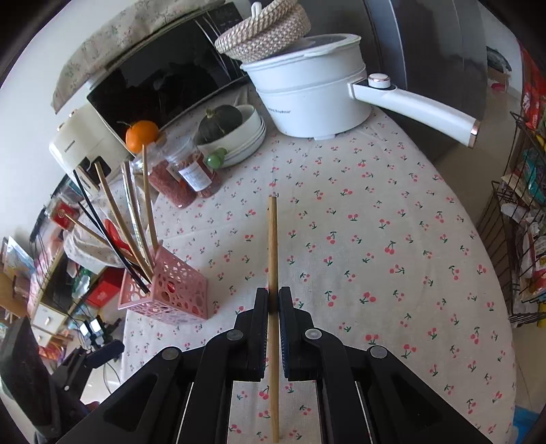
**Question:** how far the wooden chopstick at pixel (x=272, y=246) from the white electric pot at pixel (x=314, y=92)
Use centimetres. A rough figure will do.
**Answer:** 28cm.

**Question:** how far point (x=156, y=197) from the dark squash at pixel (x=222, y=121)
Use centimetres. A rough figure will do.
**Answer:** 35cm.

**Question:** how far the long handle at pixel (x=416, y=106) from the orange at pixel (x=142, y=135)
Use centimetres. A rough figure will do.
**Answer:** 50cm.

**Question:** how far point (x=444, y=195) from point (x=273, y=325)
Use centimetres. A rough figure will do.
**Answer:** 28cm.

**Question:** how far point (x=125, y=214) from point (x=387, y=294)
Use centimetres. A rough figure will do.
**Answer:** 71cm.

